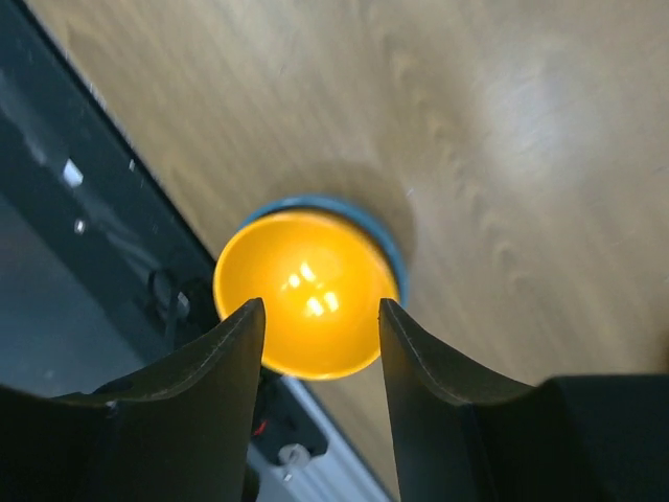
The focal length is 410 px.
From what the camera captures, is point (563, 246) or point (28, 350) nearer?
point (563, 246)

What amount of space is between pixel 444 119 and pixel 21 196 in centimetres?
33.5

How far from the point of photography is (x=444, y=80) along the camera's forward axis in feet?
0.768

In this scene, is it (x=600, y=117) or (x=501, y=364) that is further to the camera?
(x=501, y=364)

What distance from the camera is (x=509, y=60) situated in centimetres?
22.3

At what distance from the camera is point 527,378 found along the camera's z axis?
0.305m

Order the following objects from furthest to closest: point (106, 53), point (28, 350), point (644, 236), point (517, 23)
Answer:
point (28, 350), point (106, 53), point (644, 236), point (517, 23)

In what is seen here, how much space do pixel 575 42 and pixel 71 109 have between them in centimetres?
32.7

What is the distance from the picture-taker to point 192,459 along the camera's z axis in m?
0.076

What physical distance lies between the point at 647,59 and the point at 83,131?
358mm

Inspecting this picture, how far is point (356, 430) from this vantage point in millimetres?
367

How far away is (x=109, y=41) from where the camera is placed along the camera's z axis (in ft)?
0.870

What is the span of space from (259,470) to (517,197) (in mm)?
356

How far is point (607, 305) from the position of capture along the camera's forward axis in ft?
0.884

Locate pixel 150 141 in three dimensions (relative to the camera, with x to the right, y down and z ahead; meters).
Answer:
(-0.133, -0.079, 0.289)

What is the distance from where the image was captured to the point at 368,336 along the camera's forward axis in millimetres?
261

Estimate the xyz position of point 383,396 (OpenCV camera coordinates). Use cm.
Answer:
(3.8, 12.1, 34.5)

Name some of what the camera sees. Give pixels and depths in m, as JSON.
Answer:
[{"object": "orange bowl", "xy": [306, 291], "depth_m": 0.289}]
